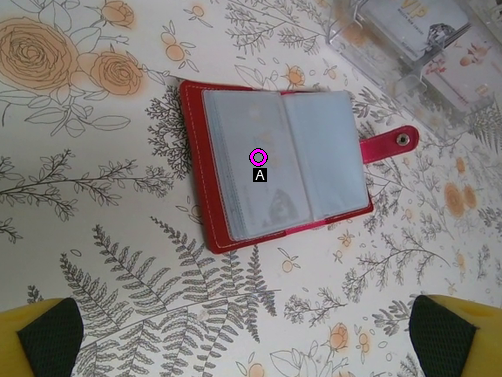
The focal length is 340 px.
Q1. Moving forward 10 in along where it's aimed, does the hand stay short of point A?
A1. nope

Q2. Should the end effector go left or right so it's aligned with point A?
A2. right

